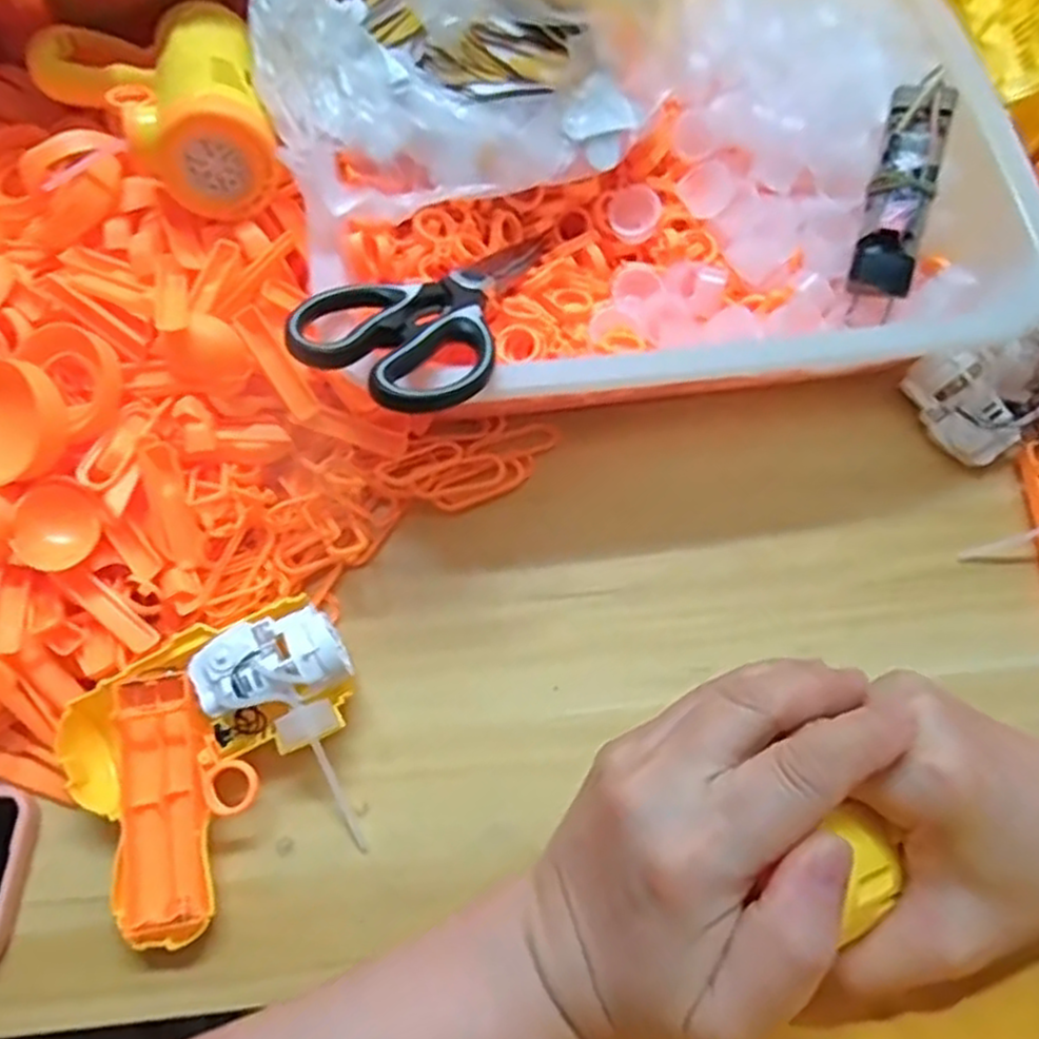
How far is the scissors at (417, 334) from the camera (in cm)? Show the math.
Opposite edges: (285, 324), (540, 256)
Actual span across the view ≈ 13.3 cm
Apparent span = √((540 − 285)² + (324 − 256)²) = 264 px
Focal length ≈ 770 px
Distance from the camera = focal length × actual span ÷ apparent span = 770 × 13.3 ÷ 264 = 38.8 cm
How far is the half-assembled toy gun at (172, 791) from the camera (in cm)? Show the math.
Opposite edges: (67, 789), (353, 684)
Actual span across the view ≈ 14.3 cm
Apparent span = √((353 − 67)² + (789 − 684)²) = 305 px
Distance from the camera = focal length × actual span ÷ apparent span = 770 × 14.3 ÷ 305 = 36.1 cm
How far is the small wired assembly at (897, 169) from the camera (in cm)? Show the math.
Opposite edges: (936, 66), (874, 297)
Actual span across the view ≈ 12.6 cm
Apparent span = √((936 − 874)² + (297 − 66)²) = 239 px
Distance from the camera = focal length × actual span ÷ apparent span = 770 × 12.6 ÷ 239 = 40.6 cm
